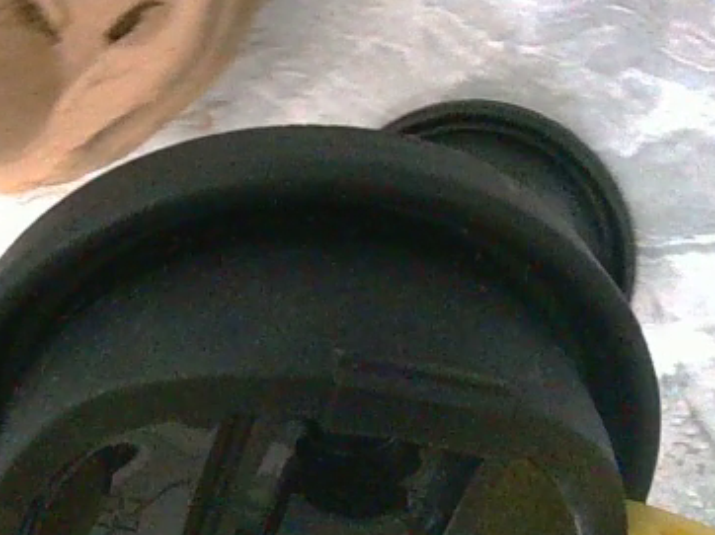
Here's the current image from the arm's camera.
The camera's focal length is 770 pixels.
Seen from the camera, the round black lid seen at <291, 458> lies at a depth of 7.1 centimetres.
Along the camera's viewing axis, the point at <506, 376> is 7.0 centimetres out.
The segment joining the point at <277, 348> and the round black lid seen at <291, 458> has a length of 1.3 centimetres.
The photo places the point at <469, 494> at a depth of 7.6 centimetres.
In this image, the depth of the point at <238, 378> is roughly 6.2 centimetres.
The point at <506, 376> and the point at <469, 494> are 1.4 centimetres apart.
